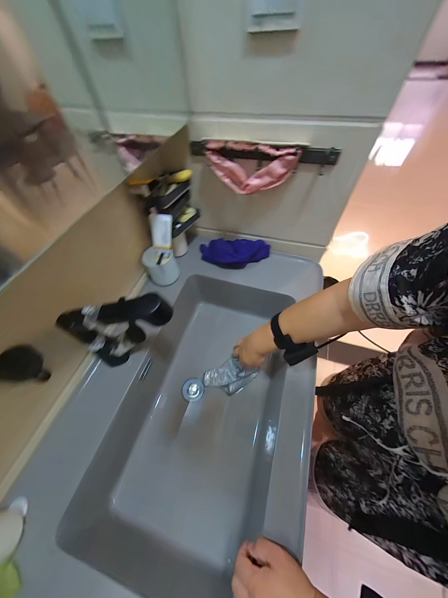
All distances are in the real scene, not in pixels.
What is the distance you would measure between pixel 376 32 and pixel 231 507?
1.048m

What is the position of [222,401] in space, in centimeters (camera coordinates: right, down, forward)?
(-0.6, 36.9, 73.5)

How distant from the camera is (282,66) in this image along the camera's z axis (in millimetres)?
401

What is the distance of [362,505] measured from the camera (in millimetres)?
402

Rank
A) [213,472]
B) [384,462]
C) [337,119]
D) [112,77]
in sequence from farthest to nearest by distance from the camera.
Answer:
[213,472], [112,77], [337,119], [384,462]

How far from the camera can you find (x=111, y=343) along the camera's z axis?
0.437 m

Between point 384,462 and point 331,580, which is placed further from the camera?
point 331,580

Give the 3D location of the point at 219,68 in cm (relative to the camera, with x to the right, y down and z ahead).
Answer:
(-0.9, -49.3, 43.9)

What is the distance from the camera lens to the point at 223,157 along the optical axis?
1.572ft

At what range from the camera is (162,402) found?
697mm

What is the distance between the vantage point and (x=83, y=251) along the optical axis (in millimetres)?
495

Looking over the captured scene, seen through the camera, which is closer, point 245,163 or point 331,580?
point 245,163

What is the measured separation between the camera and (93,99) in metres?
0.479

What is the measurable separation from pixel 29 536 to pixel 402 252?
0.712m

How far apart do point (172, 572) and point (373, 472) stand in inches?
15.46

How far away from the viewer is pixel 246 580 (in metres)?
0.292

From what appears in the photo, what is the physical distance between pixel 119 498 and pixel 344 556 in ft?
2.995

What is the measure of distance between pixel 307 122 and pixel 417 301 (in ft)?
1.302

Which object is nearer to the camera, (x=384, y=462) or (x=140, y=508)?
(x=384, y=462)

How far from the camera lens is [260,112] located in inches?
16.64

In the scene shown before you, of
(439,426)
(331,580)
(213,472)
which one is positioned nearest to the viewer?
(439,426)

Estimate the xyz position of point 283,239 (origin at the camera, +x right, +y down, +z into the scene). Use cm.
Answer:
(18.7, -18.9, 64.9)

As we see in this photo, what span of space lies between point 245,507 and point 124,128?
1.020 meters
